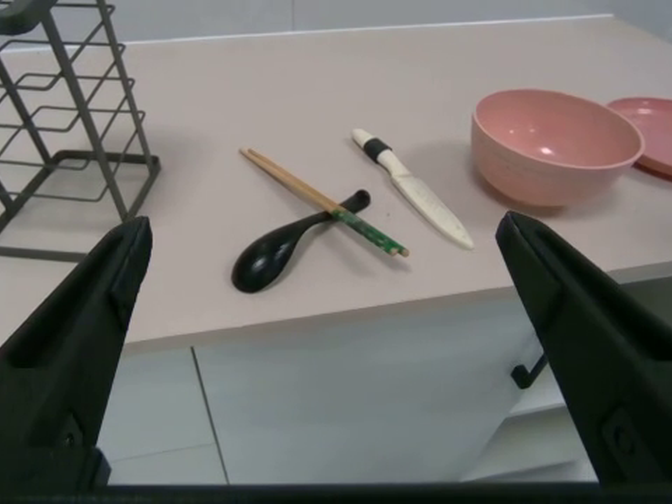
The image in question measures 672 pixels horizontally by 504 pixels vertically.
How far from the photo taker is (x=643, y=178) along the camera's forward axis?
1.696ft

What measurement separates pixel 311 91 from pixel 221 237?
1.034 ft

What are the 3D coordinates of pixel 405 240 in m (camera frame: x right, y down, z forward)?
(0.061, -0.011, 0.418)

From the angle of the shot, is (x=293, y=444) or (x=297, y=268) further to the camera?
(x=293, y=444)

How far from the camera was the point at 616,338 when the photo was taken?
0.087m

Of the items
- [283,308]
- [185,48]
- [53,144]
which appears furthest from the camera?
[185,48]

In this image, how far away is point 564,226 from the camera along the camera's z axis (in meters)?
0.448

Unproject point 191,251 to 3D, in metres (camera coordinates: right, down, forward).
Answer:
(-0.127, -0.001, 0.392)

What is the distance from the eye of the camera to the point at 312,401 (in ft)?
1.555

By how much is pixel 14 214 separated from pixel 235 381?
0.866 feet

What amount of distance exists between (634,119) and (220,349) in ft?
1.899

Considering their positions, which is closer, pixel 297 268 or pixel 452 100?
pixel 297 268

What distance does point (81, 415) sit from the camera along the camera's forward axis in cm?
8.0

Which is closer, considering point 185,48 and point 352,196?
point 352,196

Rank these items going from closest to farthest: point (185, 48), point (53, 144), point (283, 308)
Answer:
point (283, 308), point (53, 144), point (185, 48)

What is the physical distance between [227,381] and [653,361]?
0.369 m

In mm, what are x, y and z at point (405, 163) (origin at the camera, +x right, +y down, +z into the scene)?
(74, -97, 512)

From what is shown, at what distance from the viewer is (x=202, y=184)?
1.523 ft

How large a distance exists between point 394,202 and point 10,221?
366mm

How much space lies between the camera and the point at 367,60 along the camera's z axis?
721 mm

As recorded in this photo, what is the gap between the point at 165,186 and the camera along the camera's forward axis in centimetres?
45.7

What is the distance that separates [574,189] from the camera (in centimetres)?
41.1

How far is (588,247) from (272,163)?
311 millimetres
